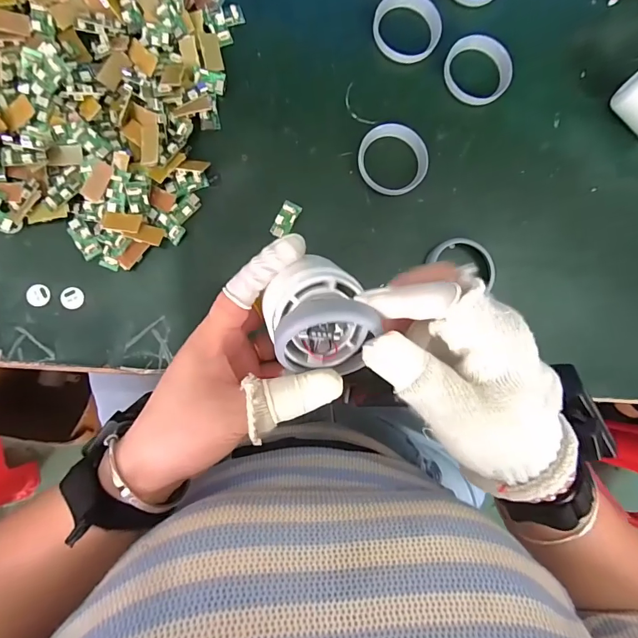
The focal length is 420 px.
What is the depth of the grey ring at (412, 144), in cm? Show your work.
Edge pixels: (392, 122), (392, 196)
Physical size ≈ 6.3 cm
Size in pixels = 196 - 122 = 74 px
Distance = focal length · physical size / size in pixels = 420 · 6.3 / 74 = 35.8 cm
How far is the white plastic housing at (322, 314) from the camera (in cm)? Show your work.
Edge pixels: (263, 316), (382, 317)
Physical size ≈ 6.6 cm
Size in pixels = √((382 - 263)² + (317 - 316)²) = 119 px
Distance = focal length · physical size / size in pixels = 420 · 6.6 / 119 = 23.3 cm
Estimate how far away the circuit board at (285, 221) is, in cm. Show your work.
Edge pixels: (294, 203), (275, 237)
Physical size ≈ 3.2 cm
Size in pixels = √((294 - 275)² + (237 - 203)²) = 39 px
Distance = focal length · physical size / size in pixels = 420 · 3.2 / 39 = 34.5 cm
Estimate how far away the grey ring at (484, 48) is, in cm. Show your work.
Edge pixels: (478, 34), (478, 106)
Physical size ≈ 6.4 cm
Size in pixels = 106 - 34 = 72 px
Distance = focal length · physical size / size in pixels = 420 · 6.4 / 72 = 37.3 cm
